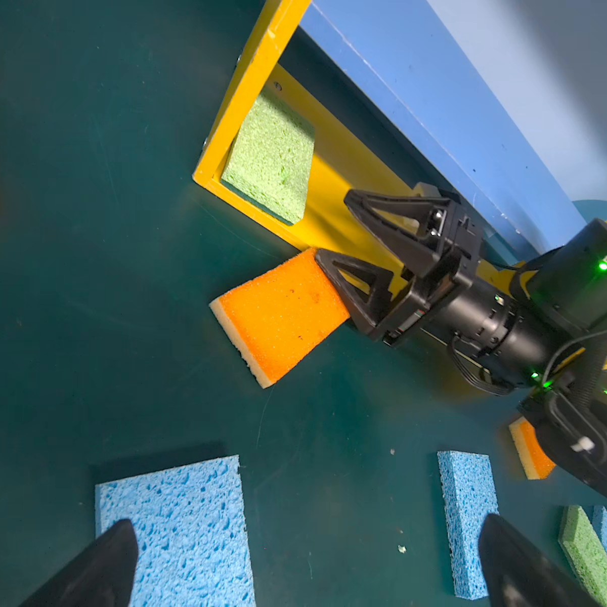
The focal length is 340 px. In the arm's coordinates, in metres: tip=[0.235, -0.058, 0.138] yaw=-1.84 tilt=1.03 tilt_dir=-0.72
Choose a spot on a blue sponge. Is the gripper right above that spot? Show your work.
Blue sponge: pixel (181, 504)
Spot straight below the gripper: (174, 510)
Offset right in the image ≈ 0.004 m
Offset up in the image ≈ 0.002 m
Image right, in the arm's axes = (cos(yaw), sin(yaw)) = (cos(-1.84), sin(-1.84)) = (-0.266, -0.964)
Image up, in the arm's axes = (-sin(yaw), cos(yaw)) = (0.964, -0.266)
Move = offset right × image right + offset up × image up = 0.004 × (-0.266, -0.964) + 0.002 × (0.964, -0.266) = (0.001, -0.004) m
Goal = tip + move = (0.235, -0.058) + (0.001, -0.004) = (0.236, -0.062) m
Length of the move = √(0.001² + (-0.004)²) = 0.004 m
Lined up (within 0.02 m)? 0.004 < 0.02, so yes
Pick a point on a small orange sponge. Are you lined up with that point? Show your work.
Small orange sponge: pixel (283, 310)
Spot straight below the gripper: (174, 510)
Offset right in the image ≈ 0.058 m
Offset up in the image ≈ 0.122 m
Image right, in the arm's axes = (cos(yaw), sin(yaw)) = (cos(-1.84), sin(-1.84)) = (-0.266, -0.964)
Image up, in the arm's axes = (-sin(yaw), cos(yaw)) = (0.964, -0.266)
Move = offset right × image right + offset up × image up = 0.058 × (-0.266, -0.964) + 0.122 × (0.964, -0.266) = (0.102, -0.088) m
Goal = tip + move = (0.235, -0.058) + (0.102, -0.088) = (0.337, -0.146) m
Length of the move = √(0.102² + (-0.088)²) = 0.135 m
Lined up (within 0.02 m)? 0.135 ≥ 0.02, so no
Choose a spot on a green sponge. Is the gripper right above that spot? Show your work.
Green sponge: pixel (269, 163)
Spot straight below the gripper: (174, 510)
Offset right in the image ≈ 0.032 m
Offset up in the image ≈ 0.231 m
Image right, in the arm's axes = (cos(yaw), sin(yaw)) = (cos(-1.84), sin(-1.84)) = (-0.266, -0.964)
Image up, in the arm's axes = (-sin(yaw), cos(yaw)) = (0.964, -0.266)
Move = offset right × image right + offset up × image up = 0.032 × (-0.266, -0.964) + 0.231 × (0.964, -0.266) = (0.214, -0.092) m
Goal = tip + move = (0.235, -0.058) + (0.214, -0.092) = (0.449, -0.150) m
Length of the move = √(0.214² + (-0.092)²) = 0.233 m
Lined up (within 0.02 m)? 0.233 ≥ 0.02, so no
